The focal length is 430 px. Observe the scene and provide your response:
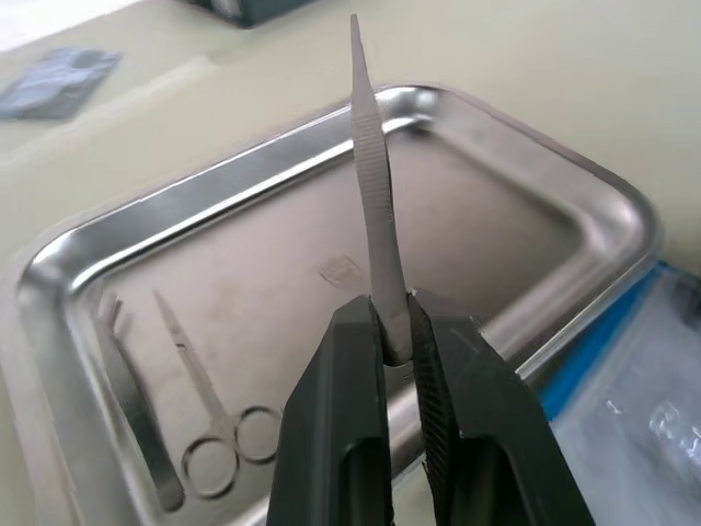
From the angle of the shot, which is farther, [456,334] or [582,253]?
[582,253]

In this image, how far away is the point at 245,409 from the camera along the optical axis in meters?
0.18

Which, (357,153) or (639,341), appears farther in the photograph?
(639,341)

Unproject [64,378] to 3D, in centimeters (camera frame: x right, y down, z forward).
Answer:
(-12.5, 5.1, 18.4)

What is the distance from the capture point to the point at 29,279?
0.23 m

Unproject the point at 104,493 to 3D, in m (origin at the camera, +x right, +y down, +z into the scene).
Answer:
(-0.090, 0.084, 0.153)

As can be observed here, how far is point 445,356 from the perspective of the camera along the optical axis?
0.07m

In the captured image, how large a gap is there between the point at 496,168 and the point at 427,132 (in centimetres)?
5.9

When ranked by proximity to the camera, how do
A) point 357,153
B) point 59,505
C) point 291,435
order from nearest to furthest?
1. point 291,435
2. point 357,153
3. point 59,505

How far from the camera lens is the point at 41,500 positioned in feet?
0.50

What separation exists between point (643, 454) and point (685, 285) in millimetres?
97

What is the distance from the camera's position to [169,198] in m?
0.25

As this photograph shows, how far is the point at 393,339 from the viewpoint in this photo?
3.64 inches

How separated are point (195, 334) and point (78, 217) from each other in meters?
0.11

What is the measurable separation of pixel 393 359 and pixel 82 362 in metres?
0.17

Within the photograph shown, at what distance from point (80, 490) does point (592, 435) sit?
0.19 metres

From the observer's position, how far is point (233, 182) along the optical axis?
267mm

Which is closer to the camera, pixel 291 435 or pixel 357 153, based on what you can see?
pixel 291 435

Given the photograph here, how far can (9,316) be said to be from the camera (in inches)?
8.52

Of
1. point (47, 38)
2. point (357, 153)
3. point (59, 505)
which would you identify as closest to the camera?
point (357, 153)

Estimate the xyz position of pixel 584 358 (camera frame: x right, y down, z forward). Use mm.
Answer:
(101, 43, 190)

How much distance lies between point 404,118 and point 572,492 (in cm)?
29.3

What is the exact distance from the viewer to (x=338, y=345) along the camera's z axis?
7.5 cm
